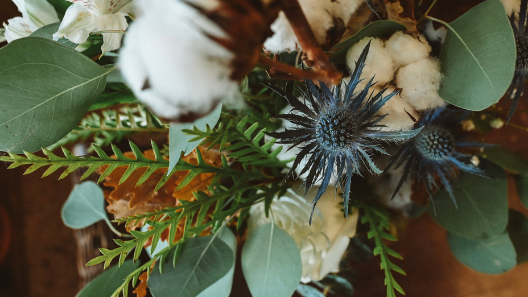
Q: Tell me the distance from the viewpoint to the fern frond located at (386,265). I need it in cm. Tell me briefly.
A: About 25.8 centimetres.
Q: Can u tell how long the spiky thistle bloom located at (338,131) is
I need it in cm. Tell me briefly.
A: That's around 6.4 centimetres.
